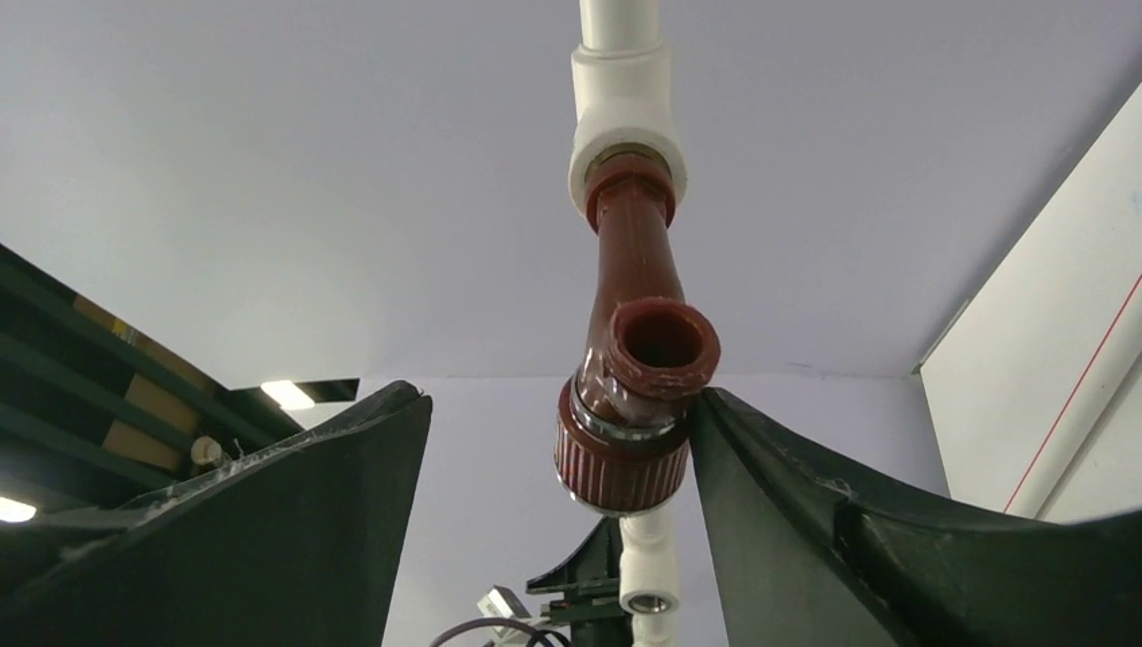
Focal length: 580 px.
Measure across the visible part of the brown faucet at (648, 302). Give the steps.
Actual span ≈ 9.8 cm
Edge pixels: (622, 514), (666, 168)
Apparent span = √((666 − 622)² + (514 − 168)²) = 349 px
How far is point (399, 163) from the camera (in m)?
0.60
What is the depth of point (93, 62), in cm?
52.4
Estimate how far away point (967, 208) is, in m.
0.60
